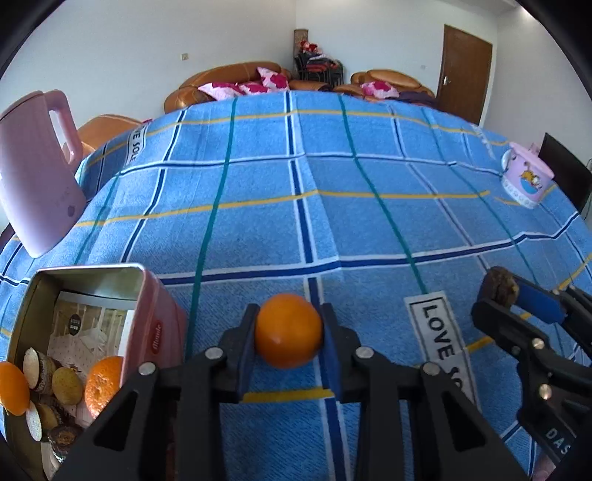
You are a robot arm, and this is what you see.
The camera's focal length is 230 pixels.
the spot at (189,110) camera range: 26 cm
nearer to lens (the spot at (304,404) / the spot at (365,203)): The spot at (304,404)
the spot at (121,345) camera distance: 11 cm
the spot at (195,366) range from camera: 7 cm
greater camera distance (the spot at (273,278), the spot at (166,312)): The spot at (273,278)
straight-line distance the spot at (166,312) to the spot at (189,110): 30 cm
